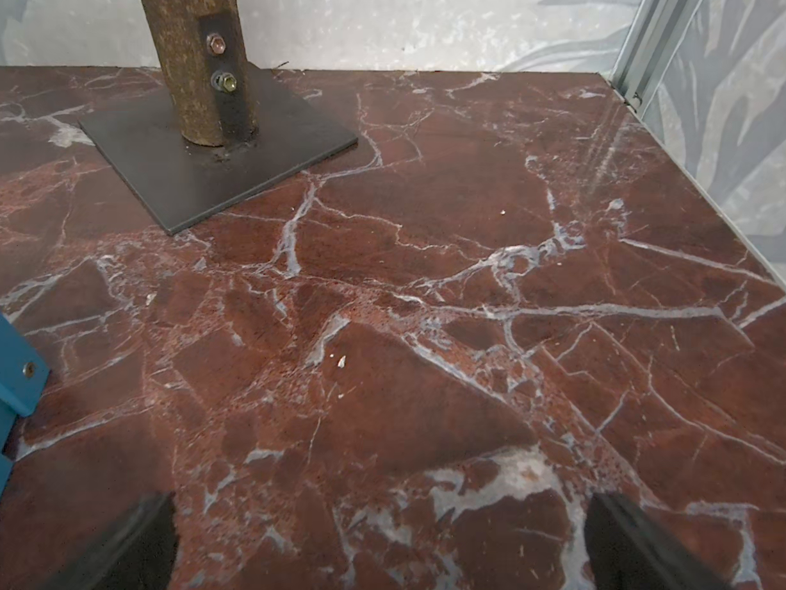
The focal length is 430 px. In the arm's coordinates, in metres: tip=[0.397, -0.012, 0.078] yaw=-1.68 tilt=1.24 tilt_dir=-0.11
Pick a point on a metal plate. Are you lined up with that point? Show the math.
Metal plate: pixel (231, 161)
Where the gripper would land, going straight down: (375, 584)
Error right in the image ≈ -0.100 m
Error up in the image ≈ 0.213 m
Image right, in the arm's axes = (cos(yaw), sin(yaw)) = (cos(-1.68), sin(-1.68)) = (-0.109, -0.994)
Image up, in the arm's axes = (-sin(yaw), cos(yaw)) = (0.994, -0.109)
Move = error right · image right + error up · image up = -0.100 · (-0.109, -0.994) + 0.213 · (0.994, -0.109) = (0.223, 0.076) m
Goal = tip + move = (0.397, -0.012) + (0.223, 0.076) = (0.620, 0.064) m
Length of the move = √(0.223² + 0.076²) = 0.236 m
Lined up (within 0.02 m)? 0.236 ≥ 0.02, so no
